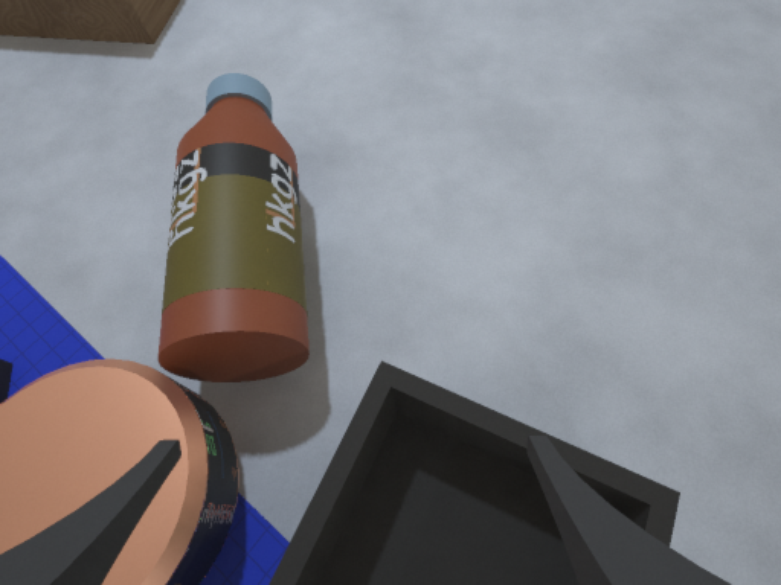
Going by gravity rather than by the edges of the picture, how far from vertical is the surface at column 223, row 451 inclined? 0 degrees
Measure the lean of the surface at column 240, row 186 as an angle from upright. 69 degrees
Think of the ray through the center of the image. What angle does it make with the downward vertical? 27 degrees
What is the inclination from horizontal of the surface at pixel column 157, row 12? 90 degrees
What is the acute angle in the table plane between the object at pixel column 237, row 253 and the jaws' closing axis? 82 degrees
